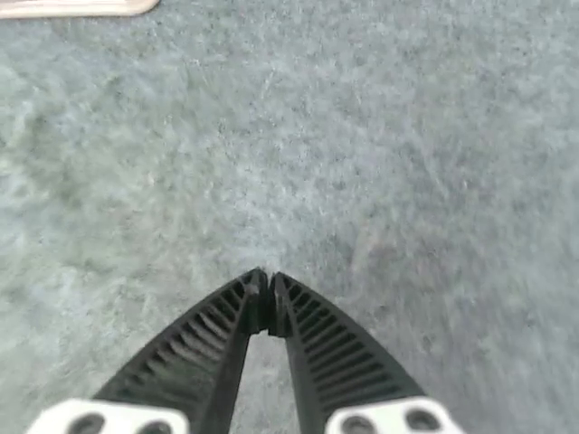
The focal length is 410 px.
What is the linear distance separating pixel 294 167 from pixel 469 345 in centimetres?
11.4

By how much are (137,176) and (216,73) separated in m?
0.067

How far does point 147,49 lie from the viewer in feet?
0.700

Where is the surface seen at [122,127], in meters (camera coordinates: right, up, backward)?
(-0.086, 0.044, -0.200)

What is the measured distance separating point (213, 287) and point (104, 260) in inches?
1.95

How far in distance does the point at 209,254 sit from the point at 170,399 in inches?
4.22

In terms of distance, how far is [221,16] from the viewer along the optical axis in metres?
0.222

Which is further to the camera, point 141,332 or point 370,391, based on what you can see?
point 141,332

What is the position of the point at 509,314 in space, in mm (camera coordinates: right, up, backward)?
(96, -44, -186)

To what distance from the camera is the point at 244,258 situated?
0.186 meters

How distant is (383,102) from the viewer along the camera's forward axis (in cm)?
21.3

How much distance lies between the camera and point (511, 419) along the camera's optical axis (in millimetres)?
173

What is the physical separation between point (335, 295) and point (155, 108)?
127 mm

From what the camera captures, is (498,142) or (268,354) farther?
(498,142)

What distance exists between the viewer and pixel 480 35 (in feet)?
0.749

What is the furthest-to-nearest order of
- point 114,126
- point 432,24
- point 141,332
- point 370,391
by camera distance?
1. point 432,24
2. point 114,126
3. point 141,332
4. point 370,391

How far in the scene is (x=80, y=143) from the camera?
0.196 m

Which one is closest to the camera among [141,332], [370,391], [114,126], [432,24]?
[370,391]

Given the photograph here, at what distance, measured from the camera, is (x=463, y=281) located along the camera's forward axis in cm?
18.9

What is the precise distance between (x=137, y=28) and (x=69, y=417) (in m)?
0.204

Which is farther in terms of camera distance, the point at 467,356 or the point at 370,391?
the point at 467,356

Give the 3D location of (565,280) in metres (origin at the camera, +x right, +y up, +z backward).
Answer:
(0.126, -0.030, -0.193)

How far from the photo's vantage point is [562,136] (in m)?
0.214
